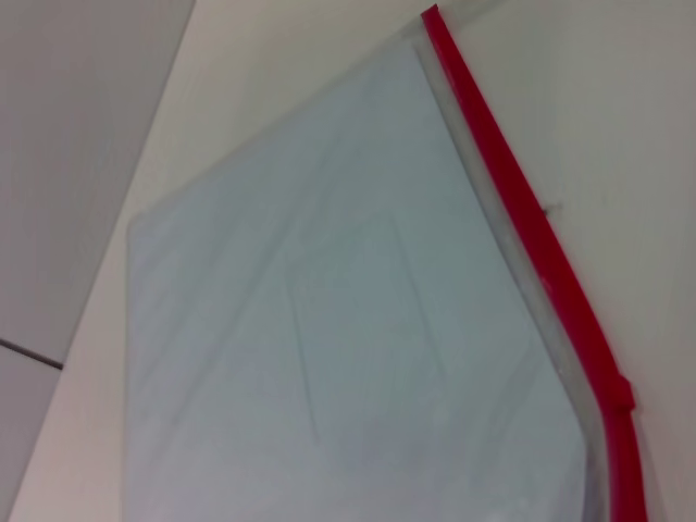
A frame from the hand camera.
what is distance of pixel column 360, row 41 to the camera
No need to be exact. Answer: 367 mm
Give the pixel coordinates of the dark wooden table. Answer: This photo doesn't show any dark wooden table.
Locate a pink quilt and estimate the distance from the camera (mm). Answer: I can't find the pink quilt in this picture.
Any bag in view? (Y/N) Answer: Y
